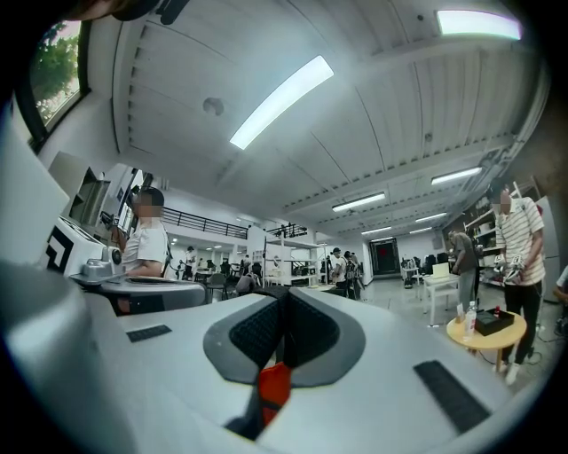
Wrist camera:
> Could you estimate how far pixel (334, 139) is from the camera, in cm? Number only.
165.8
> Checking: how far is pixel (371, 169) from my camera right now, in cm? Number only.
217.3
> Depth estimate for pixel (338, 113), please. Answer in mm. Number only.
1281
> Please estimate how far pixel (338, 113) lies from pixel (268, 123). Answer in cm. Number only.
89.1
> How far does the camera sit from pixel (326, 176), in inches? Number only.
96.7
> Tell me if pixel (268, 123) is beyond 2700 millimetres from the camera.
no
